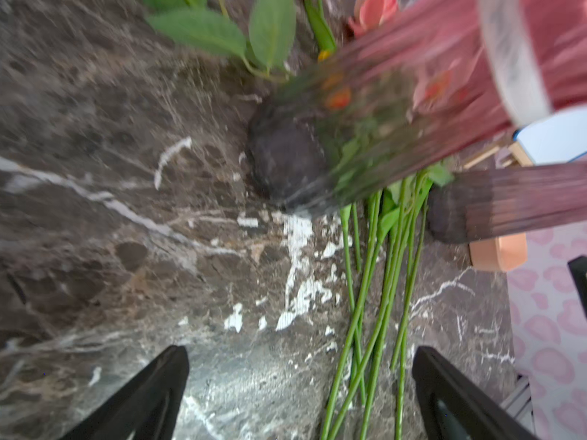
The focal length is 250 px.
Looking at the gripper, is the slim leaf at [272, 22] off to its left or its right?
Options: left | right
left
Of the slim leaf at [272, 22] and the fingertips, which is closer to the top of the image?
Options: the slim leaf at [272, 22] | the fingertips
the slim leaf at [272, 22]
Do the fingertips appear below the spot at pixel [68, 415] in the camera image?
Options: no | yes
no
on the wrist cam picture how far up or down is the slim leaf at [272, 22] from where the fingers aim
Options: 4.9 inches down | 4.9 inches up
4.9 inches up
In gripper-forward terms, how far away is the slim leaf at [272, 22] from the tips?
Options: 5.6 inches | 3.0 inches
5.6 inches
